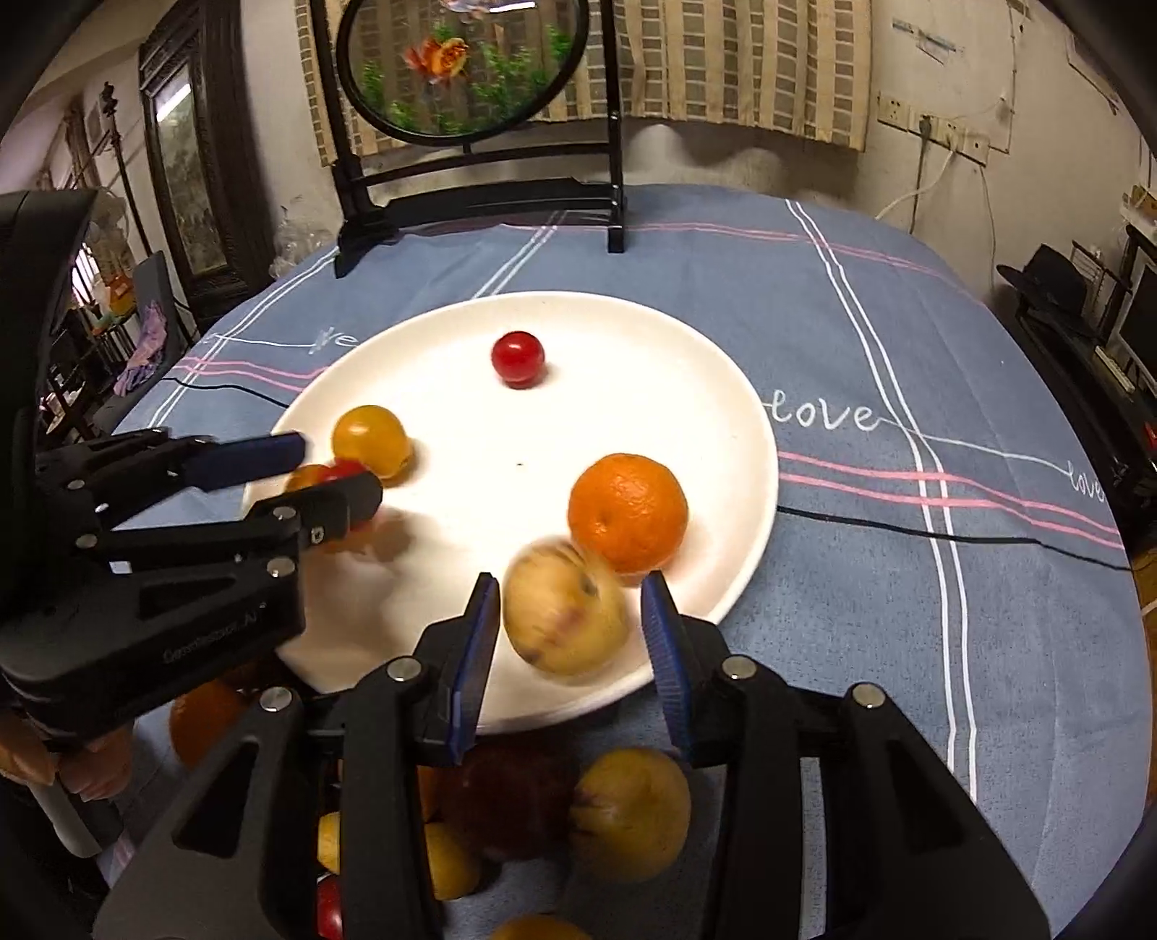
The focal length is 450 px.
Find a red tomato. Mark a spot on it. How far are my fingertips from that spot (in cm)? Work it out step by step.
Where the fingertips would meet: pixel (575, 595), depth ≈ 12.9 cm
Red tomato: pixel (515, 357), depth ≈ 23.8 cm
Forward = object depth - fingertip depth = 23.8 - 12.9 = 10.9 cm
Right of the fingertips ≈ -3.2 cm
Down from the fingertips ≈ -10.0 cm
Total distance = sqrt(forward^2 + right^2 + down^2) = sqrt(10.9^2 + (-3.2)^2 + (-10.0)^2) = 15.1 cm
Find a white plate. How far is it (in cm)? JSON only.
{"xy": [633, 379], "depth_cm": 24.3}
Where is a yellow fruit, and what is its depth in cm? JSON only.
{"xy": [633, 801], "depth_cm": 9.0}
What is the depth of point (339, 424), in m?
0.199
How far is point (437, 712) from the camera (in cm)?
6.8
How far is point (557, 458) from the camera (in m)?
0.217
